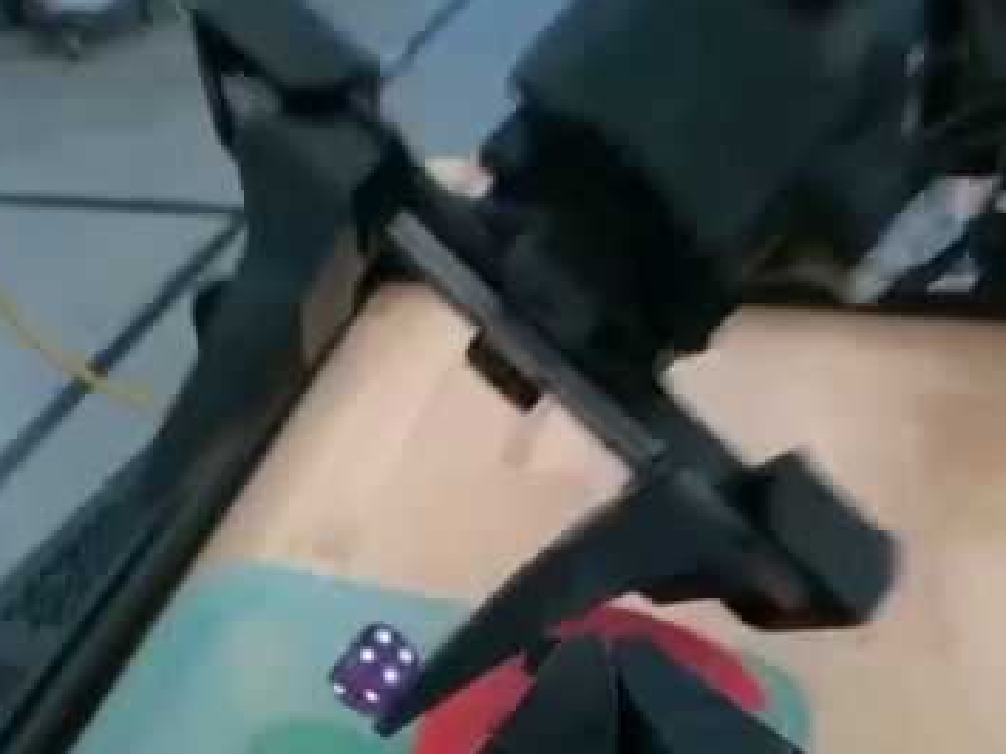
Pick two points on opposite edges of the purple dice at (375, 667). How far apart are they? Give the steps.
Real size ≈ 1.8 cm
Edges: (344, 704), (403, 635)
Size in pixels = √((403 − 344)² + (704 − 635)²) = 91 px
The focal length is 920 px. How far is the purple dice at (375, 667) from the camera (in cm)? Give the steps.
Distance from the camera = focal length × real size / size in pixels = 920 × 1.8 / 91 = 18.2 cm
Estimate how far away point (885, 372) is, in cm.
45.2
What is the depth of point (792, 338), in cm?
47.7
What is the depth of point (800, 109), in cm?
13.6
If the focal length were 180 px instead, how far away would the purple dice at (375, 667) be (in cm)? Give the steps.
Distance from the camera = focal length × real size / size in pixels = 180 × 1.8 / 91 = 3.6 cm
